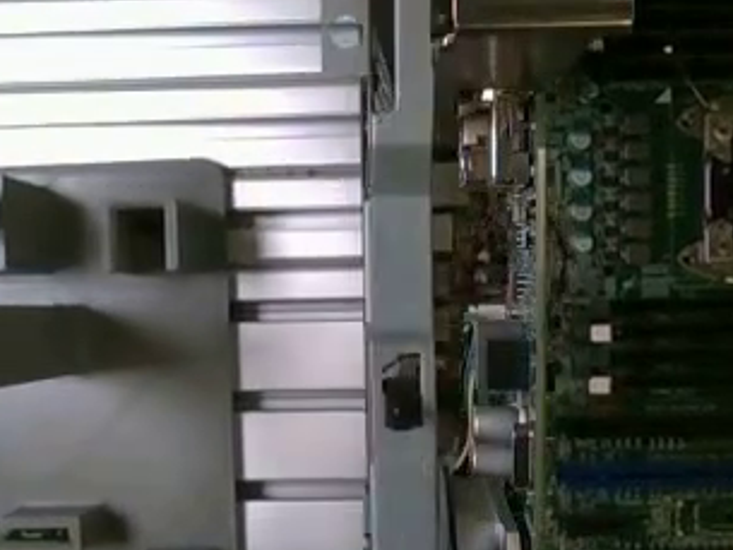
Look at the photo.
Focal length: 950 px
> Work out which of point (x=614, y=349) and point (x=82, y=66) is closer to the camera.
point (x=614, y=349)
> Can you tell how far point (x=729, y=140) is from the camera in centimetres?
37.8
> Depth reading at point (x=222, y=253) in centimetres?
41.9
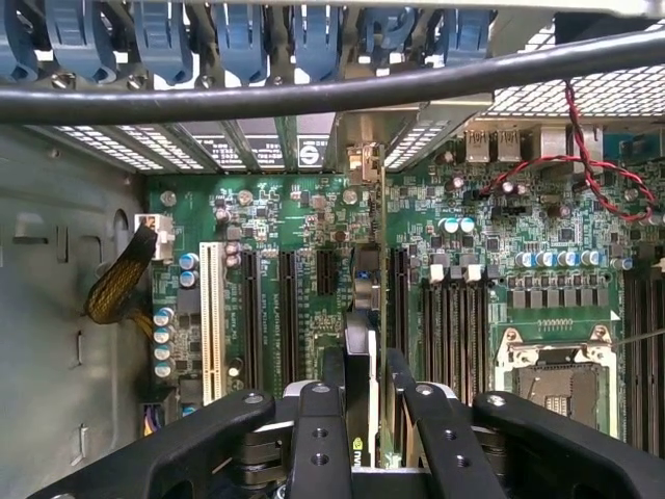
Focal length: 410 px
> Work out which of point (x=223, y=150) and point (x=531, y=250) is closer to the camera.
point (x=223, y=150)
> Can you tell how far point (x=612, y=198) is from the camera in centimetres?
24.3
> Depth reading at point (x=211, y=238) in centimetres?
22.6
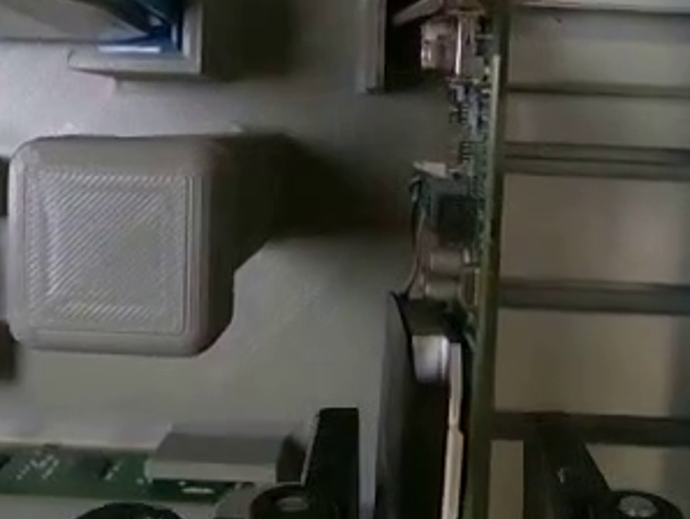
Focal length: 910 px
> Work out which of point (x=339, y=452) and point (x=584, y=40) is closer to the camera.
point (x=339, y=452)
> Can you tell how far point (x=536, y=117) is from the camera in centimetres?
26.1
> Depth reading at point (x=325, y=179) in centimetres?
26.0
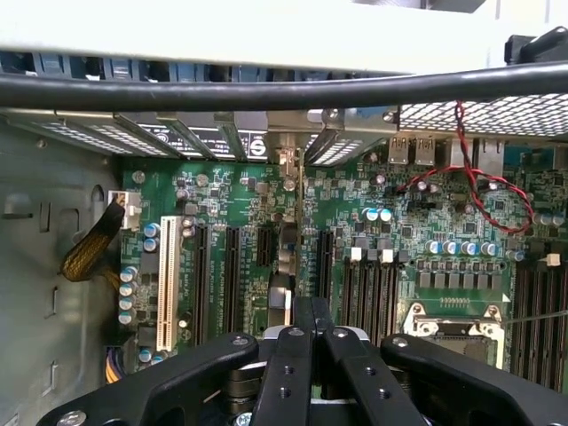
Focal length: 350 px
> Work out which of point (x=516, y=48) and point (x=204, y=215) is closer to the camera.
point (x=516, y=48)
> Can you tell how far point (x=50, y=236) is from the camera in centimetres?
16.9
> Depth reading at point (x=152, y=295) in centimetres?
23.2
